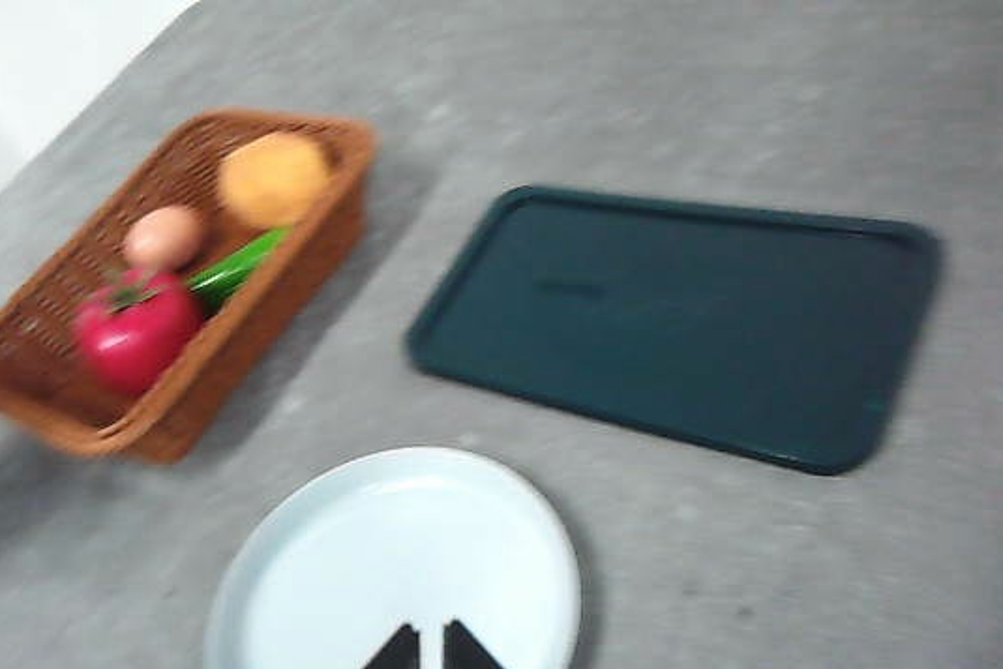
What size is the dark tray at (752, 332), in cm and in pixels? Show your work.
Actual size: about 26.5 cm
Edges: (463, 249), (907, 359)
Size in pixels = sqrt((907 - 463)^2 + (359 - 249)^2) = 457 px
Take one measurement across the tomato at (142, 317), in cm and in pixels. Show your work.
Actual size: about 7.8 cm
Edges: (92, 368), (181, 279)
Size in pixels = sqrt((181 - 92)^2 + (368 - 279)^2) = 126 px
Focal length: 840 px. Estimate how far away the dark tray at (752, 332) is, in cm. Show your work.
Distance from the camera = focal length * actual size / size in pixels = 840 * 26.5 / 457 = 48.7 cm
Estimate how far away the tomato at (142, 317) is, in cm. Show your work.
Distance from the camera = focal length * actual size / size in pixels = 840 * 7.8 / 126 = 52.0 cm
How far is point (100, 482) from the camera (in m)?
0.547
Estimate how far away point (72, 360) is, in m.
0.612
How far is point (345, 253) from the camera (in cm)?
59.5
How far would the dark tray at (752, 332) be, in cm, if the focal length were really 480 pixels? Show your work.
Distance from the camera = focal length * actual size / size in pixels = 480 * 26.5 / 457 = 27.8 cm
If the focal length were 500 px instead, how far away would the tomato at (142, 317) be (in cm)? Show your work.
Distance from the camera = focal length * actual size / size in pixels = 500 * 7.8 / 126 = 31.0 cm
